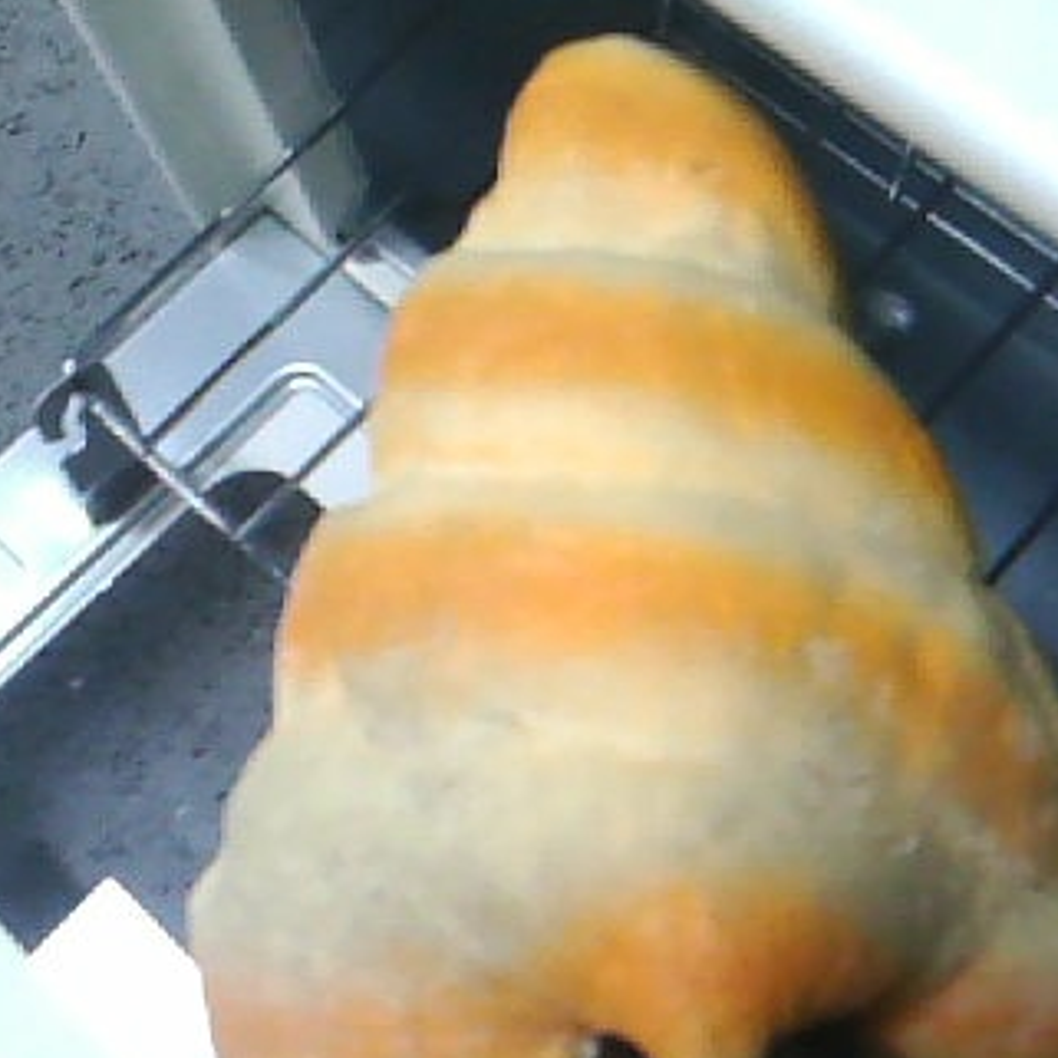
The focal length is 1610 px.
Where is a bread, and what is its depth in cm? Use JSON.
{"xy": [660, 674], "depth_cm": 10.7}
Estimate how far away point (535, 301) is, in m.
0.127
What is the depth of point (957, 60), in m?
0.122
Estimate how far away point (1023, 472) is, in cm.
29.2
